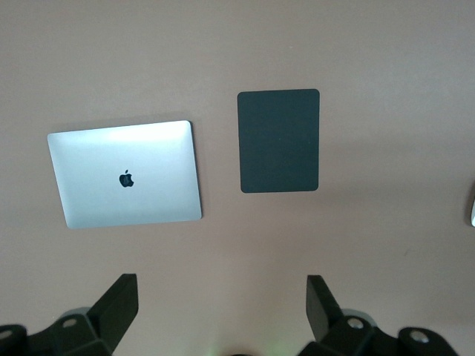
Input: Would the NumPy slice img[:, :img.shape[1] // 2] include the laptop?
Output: yes
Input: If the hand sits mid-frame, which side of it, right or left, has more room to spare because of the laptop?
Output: right
